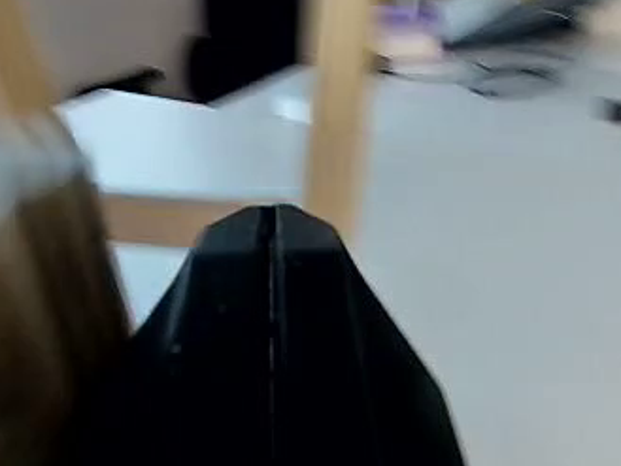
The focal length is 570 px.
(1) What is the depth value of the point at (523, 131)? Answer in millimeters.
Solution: 588 mm
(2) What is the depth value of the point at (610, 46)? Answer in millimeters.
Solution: 769 mm
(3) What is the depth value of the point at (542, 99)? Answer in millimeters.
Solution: 648 mm
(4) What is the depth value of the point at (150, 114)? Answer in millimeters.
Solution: 794 mm
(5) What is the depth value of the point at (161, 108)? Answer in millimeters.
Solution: 813 mm
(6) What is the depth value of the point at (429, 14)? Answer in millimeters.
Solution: 836 mm
